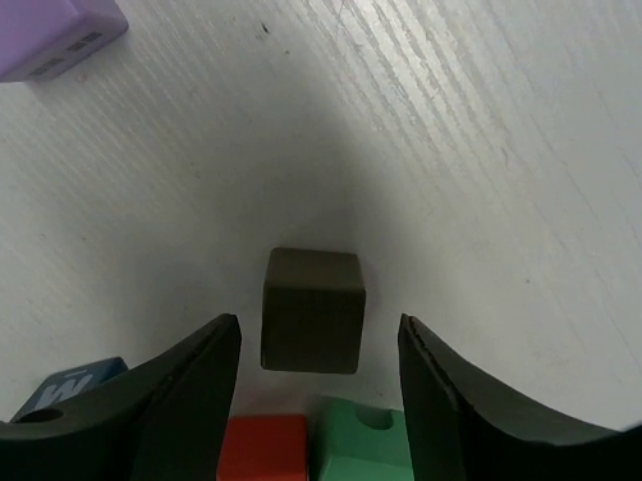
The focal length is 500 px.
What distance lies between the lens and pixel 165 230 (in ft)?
0.535

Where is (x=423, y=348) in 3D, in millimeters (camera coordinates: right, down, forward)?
(24, 25, 113)

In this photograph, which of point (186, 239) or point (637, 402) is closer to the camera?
point (186, 239)

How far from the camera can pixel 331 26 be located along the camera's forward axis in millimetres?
145

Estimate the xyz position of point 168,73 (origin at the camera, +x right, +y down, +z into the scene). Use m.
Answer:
(-0.044, -0.048, 0.148)

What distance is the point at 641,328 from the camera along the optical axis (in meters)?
0.179

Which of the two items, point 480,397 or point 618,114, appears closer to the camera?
point 480,397

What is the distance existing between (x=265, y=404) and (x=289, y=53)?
0.122 m

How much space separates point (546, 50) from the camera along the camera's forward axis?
0.148 metres

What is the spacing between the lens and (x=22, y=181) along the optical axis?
0.157 m

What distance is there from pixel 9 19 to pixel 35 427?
0.094m

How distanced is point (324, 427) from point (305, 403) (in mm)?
13

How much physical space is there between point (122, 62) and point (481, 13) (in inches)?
4.06

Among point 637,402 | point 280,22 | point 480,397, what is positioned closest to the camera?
point 480,397

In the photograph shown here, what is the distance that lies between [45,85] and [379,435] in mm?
152

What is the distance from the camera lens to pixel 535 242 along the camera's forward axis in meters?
0.167

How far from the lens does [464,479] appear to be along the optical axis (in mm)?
70

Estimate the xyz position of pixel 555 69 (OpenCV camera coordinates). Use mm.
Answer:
(70, -51, 149)

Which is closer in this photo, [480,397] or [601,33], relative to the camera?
[480,397]

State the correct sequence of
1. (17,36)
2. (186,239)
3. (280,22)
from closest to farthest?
(17,36) < (280,22) < (186,239)

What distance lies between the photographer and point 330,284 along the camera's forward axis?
14.0 centimetres

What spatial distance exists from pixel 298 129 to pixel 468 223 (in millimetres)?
63

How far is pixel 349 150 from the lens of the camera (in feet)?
0.512
